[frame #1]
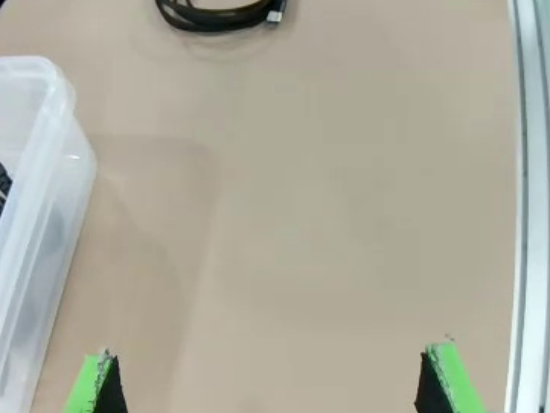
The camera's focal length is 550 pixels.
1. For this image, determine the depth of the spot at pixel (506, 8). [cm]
49.6 centimetres
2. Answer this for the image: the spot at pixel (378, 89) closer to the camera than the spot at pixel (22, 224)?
no
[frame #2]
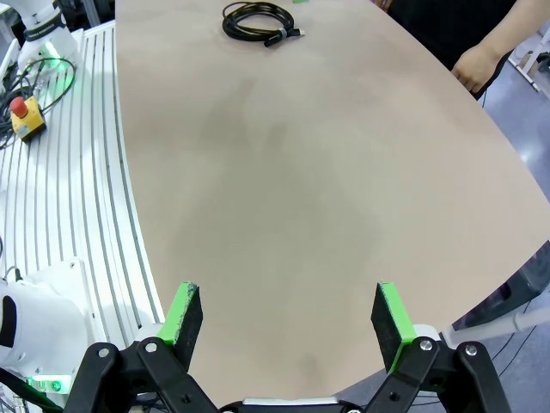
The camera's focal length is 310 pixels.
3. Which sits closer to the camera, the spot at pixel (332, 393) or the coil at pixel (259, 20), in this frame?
the spot at pixel (332, 393)
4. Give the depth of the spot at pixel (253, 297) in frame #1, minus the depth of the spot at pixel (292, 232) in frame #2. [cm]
5.9 centimetres
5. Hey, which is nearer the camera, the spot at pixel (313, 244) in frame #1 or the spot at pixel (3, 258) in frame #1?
the spot at pixel (3, 258) in frame #1
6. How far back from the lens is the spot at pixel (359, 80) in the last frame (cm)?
46.4 centimetres
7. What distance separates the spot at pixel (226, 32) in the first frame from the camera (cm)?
52.7 centimetres
